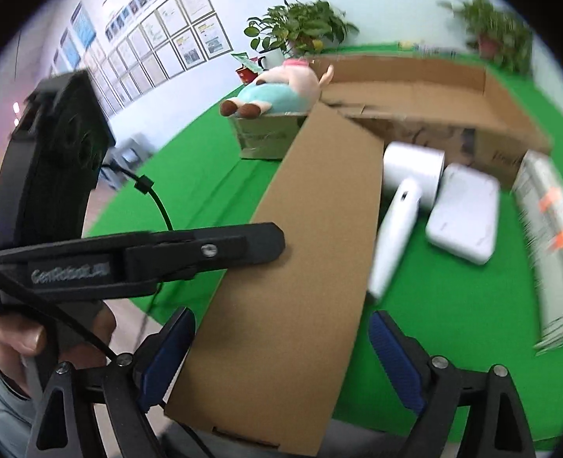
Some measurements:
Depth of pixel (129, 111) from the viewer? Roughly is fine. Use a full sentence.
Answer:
Seen from the camera, pixel (129, 111) lies at a depth of 201cm.
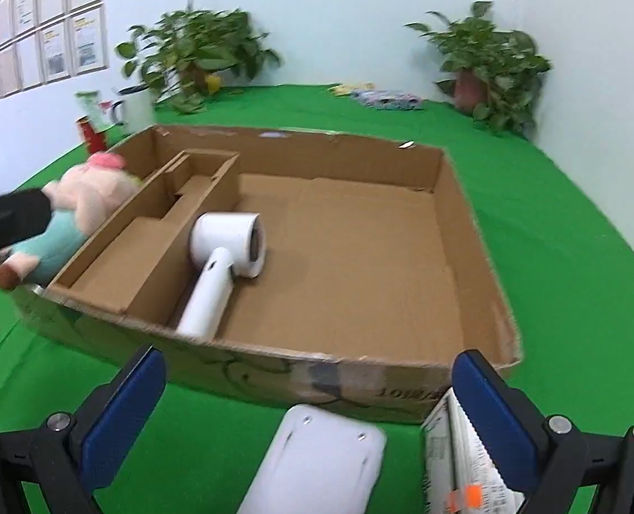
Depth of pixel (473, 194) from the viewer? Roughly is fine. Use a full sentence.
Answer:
Seen from the camera, pixel (473, 194) lies at a depth of 50cm.
